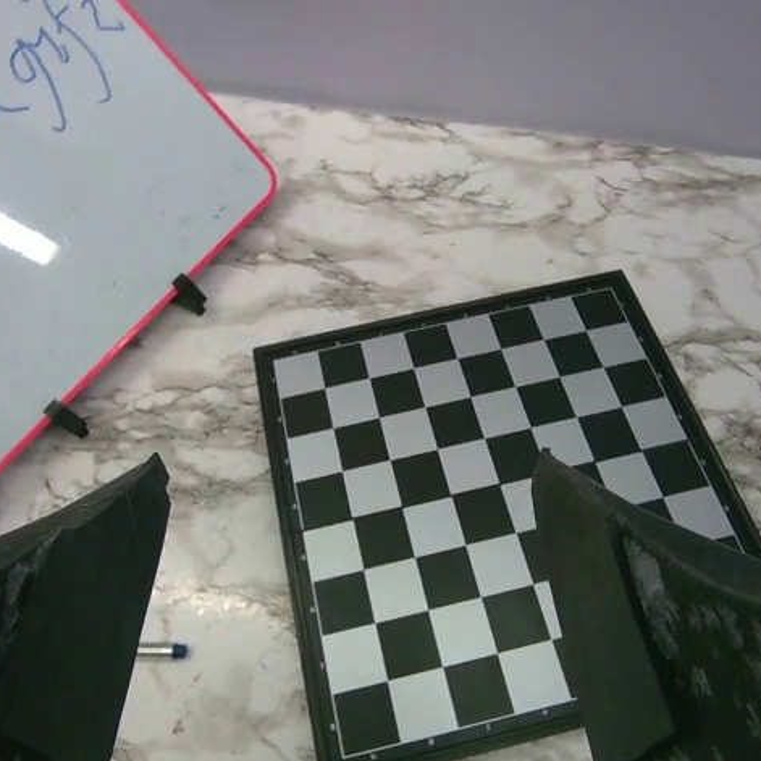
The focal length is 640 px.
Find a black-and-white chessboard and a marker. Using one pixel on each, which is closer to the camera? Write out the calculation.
Black-and-white chessboard: at (409, 424), depth ≈ 47.7 cm
Marker: at (157, 650), depth ≈ 42.5 cm
Comparison: 42.5 < 47.7
Answer: marker
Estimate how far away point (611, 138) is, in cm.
64.1
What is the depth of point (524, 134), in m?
0.648
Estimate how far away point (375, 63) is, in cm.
63.6
